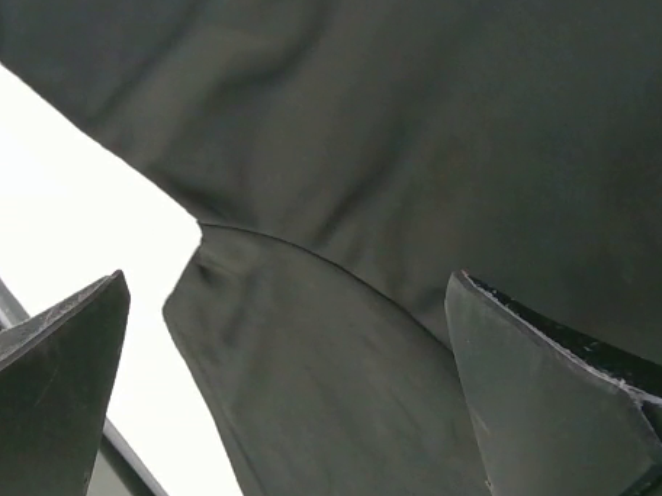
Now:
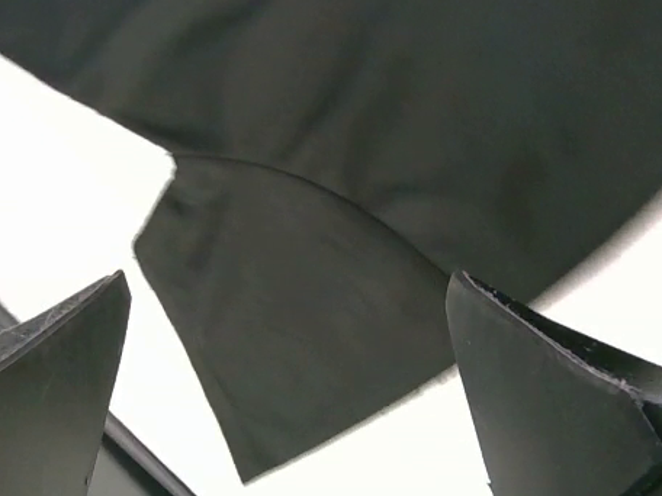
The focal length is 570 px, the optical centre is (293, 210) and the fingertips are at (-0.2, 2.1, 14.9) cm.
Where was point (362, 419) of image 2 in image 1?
out of view
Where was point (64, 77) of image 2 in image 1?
[96, 124]
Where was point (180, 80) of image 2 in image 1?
[209, 141]
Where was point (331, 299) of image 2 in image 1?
[369, 403]
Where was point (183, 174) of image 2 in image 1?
[212, 242]
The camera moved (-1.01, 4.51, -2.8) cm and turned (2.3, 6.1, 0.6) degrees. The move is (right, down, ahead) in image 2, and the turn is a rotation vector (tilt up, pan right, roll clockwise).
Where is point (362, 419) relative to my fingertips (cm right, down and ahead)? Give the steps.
Same point in image 1: out of view, so can't triangulate
Depth: about 24.4 cm
Right of the camera = (x - centre x) * depth / focal length = (362 - 293) * 24.4 / 570 = 3.0 cm
Down from the camera = (y - centre y) * depth / focal length = (419 - 210) * 24.4 / 570 = 8.9 cm
Offset = (right, down, depth) - fingertips = (3.0, 8.9, 24.4) - (-0.2, 2.1, 14.9) = (3.2, 6.8, 9.5) cm
Would closing now pinch that exact spot? no
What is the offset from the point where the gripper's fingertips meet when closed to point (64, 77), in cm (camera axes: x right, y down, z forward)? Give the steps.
Same point in image 1: (96, 124)
Lens distortion: small
Without the rotation = (96, 124) rotated by (-2.3, -6.1, -0.6) degrees = (26, 146)
Disparity in y = 146 - 77 = 69 px
Pixels from centre = 146 - 210 = -64 px
Depth = (focal length * move down - pixels from centre * move ahead) / disparity = (570 * 4.51 - (-64) * (-2.8)) / 69 = (2570.7 - 179.2) / 69 = 2391.5 / 69 = 34.7 cm
Right of the camera = (x - centre x) * depth / focal length = (64 - 293) * 34.7 / 570 = -13.9 cm
Down from the camera = (y - centre y) * depth / focal length = (77 - 210) * 34.7 / 570 = -8.1 cm
Offset = (right, down, depth) - fingertips = (-13.9, -8.1, 34.7) - (-0.2, 2.1, 14.9) = (-13.7, -10.2, 19.8) cm
Would closing now pinch that exact spot? no
